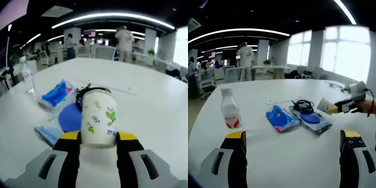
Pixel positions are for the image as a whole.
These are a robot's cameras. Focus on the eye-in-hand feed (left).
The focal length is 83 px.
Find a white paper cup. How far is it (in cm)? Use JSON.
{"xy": [98, 117], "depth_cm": 10.5}
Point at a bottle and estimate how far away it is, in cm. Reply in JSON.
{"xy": [27, 76], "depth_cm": 26.4}
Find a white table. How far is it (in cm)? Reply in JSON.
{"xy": [164, 109], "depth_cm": 23.4}
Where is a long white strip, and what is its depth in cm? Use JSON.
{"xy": [121, 88], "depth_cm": 34.6}
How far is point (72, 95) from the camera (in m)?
0.291
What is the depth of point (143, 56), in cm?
217.7
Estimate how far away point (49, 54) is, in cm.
362.6
